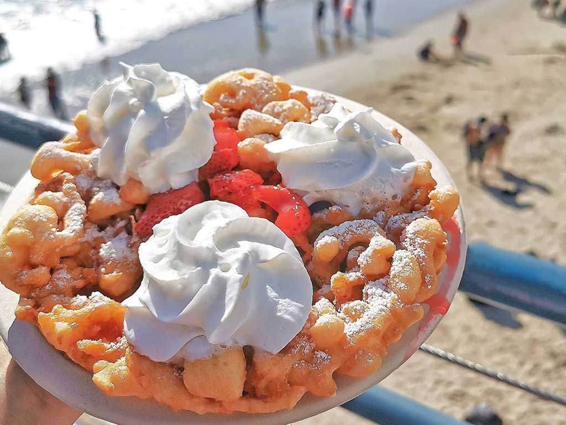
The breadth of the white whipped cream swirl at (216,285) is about 7.1 cm.
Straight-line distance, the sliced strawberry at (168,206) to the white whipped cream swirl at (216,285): 5.7 cm.
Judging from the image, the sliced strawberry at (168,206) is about 3.3 cm long.
